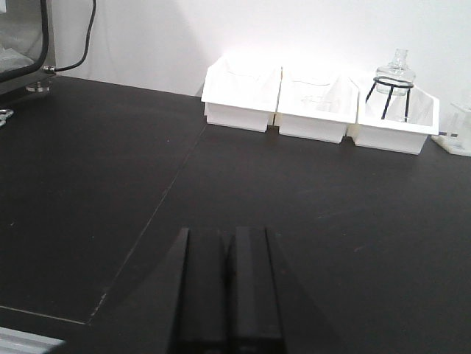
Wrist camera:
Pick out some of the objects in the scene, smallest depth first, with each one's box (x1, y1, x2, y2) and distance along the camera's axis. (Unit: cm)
- white plastic bin: [347, 75, 439, 154], 75.1 cm
- black metal tripod stand: [366, 76, 414, 122], 76.6 cm
- clear glass bottle: [376, 49, 416, 96], 77.2 cm
- white plastic bin: [202, 57, 281, 132], 78.5 cm
- gray metal machine: [0, 0, 55, 94], 83.5 cm
- white plastic bin: [275, 67, 358, 143], 85.9 cm

